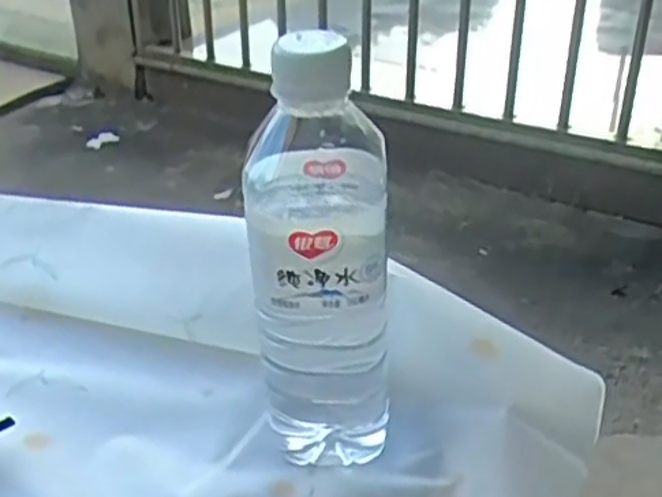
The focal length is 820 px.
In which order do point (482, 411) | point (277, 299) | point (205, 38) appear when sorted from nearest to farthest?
point (277, 299) → point (482, 411) → point (205, 38)

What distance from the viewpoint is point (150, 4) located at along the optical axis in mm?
2289

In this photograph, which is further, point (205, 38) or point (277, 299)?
point (205, 38)

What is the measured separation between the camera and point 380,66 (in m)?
2.208

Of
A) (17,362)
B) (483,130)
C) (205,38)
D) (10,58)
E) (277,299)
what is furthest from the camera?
(10,58)

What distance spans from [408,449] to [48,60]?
2.376 metres

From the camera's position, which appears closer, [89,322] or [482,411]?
[482,411]

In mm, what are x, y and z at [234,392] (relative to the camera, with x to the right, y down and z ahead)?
(-54, 80, 452)

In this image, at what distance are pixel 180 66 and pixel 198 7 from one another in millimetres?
173

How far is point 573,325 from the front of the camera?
140.0 cm

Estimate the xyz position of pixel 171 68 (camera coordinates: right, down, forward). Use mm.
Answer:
(-448, -503, 2292)

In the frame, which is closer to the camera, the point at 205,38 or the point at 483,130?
the point at 483,130

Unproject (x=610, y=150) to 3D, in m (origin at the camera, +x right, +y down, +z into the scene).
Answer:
(0.569, -0.199, 1.677)

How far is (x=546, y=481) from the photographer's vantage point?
1.257 ft

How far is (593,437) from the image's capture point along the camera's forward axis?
40.2 centimetres

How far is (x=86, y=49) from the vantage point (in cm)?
241.6

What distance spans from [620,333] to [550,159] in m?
0.508

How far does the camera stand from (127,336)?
1.612 ft

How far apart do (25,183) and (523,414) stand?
1712mm

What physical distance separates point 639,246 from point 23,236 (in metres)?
1.333

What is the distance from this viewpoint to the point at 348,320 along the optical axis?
35.9cm

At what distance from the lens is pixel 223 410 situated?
0.446 m

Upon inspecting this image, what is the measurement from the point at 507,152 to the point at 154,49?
1.056 metres
